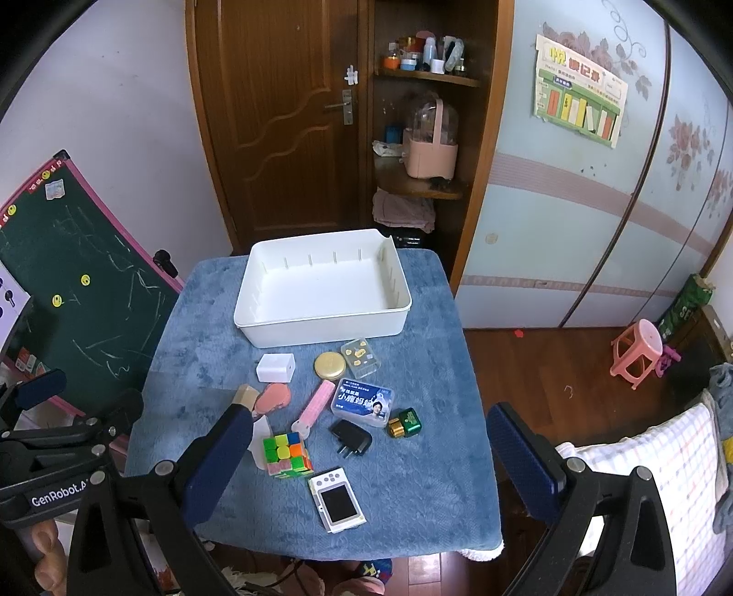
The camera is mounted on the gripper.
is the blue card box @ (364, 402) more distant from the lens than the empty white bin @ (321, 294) No
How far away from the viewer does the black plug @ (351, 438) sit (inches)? 15.3
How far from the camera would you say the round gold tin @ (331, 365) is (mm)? 475
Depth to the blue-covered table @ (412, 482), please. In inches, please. 14.4
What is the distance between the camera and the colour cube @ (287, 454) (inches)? 13.5
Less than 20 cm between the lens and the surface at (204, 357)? No
